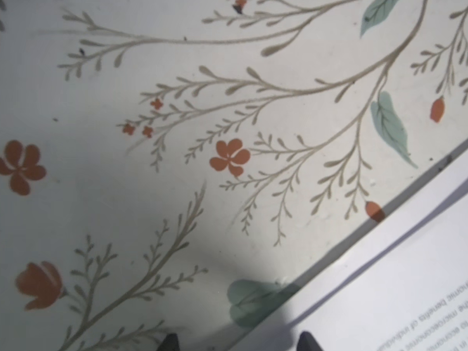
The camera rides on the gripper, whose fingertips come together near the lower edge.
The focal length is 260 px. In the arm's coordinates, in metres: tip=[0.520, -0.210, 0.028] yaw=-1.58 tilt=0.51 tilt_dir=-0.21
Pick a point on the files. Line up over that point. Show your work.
Files: pixel (448, 268)
Where the gripper would land: (232, 337)
Error right in the picture ~ 0.095 m
Error up in the picture ~ 0.022 m
Picture right, in the arm's axes = (cos(yaw), sin(yaw)) = (cos(-1.58), sin(-1.58)) = (-0.009, -1.000)
Picture up, in the arm's axes = (-sin(yaw), cos(yaw)) = (1.000, -0.009)
Move = error right * picture right + error up * picture up = 0.095 * (-0.009, -1.000) + 0.022 * (1.000, -0.009) = (0.021, -0.095) m
Target = tip + move = (0.520, -0.210) + (0.021, -0.095) = (0.541, -0.305) m
Distance to move = sqrt(0.021**2 + (-0.095)**2) = 0.097 m
Lined up already (within 0.02 m)? 0.097 >= 0.02, so no
